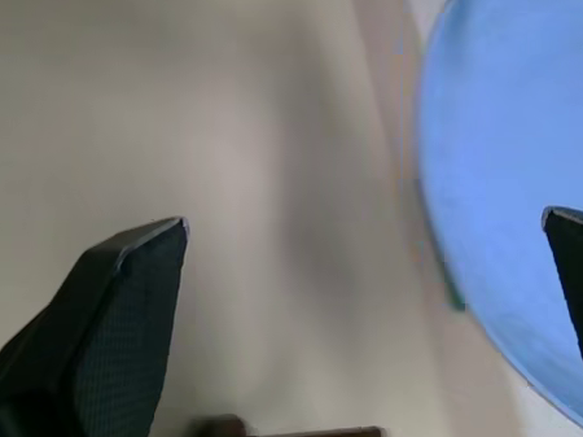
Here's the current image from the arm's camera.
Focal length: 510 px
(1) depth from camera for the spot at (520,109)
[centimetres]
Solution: The distance between the lens and the spot at (520,109) is 19.2cm.
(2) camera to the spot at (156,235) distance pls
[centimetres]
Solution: The depth of the spot at (156,235) is 8.7cm.
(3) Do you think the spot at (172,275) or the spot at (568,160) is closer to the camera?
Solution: In the depth comparison of the spot at (172,275) and the spot at (568,160), the closer one is the spot at (172,275).
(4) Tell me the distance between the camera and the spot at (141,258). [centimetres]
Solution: The camera is separated from the spot at (141,258) by 8.0cm.
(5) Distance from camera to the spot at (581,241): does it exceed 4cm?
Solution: yep
